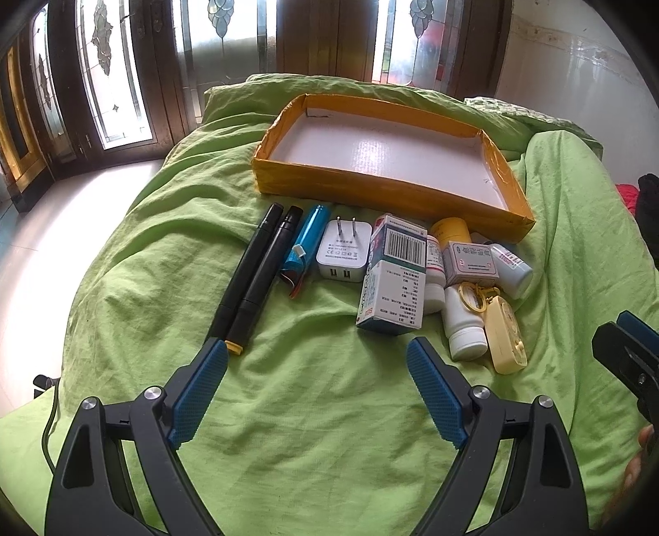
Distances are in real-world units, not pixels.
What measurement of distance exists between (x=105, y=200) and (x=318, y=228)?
4.810ft

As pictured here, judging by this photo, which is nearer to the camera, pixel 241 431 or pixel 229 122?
pixel 241 431

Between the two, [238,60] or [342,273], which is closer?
[342,273]

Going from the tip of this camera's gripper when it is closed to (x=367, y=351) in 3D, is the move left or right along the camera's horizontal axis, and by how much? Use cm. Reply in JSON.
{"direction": "right", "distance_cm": 3.4}

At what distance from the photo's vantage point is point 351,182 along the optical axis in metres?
0.221

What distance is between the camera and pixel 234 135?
0.305 meters

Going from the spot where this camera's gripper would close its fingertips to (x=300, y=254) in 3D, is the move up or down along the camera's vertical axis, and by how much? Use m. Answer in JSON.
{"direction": "up", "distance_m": 0.048}

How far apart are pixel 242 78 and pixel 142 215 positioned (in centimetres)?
106.1

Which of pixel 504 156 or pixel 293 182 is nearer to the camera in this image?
pixel 293 182

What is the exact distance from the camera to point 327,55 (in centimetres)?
77.2

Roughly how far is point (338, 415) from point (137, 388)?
0.424 feet

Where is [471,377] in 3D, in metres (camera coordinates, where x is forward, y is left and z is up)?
(0.143, -0.108, -0.075)

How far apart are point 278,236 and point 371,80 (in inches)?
41.37

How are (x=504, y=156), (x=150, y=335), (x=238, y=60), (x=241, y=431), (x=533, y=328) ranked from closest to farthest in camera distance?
(x=241, y=431)
(x=150, y=335)
(x=533, y=328)
(x=504, y=156)
(x=238, y=60)

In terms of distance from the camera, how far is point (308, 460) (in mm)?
117

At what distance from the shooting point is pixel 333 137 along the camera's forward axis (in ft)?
1.076

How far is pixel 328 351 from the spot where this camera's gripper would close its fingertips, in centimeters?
3.9

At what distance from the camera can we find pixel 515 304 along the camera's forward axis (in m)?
0.186

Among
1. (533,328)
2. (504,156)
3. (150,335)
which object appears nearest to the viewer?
(150,335)

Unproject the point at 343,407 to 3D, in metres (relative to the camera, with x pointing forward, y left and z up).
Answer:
(0.140, -0.016, -0.083)

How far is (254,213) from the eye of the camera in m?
0.238

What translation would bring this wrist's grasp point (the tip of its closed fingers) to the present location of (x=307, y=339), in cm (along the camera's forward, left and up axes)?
(3.7, 0.6, -1.1)

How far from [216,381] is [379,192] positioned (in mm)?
202

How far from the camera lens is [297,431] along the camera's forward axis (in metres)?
0.128

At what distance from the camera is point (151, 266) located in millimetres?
176

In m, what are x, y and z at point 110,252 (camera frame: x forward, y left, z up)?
(0.207, 0.224, 0.020)
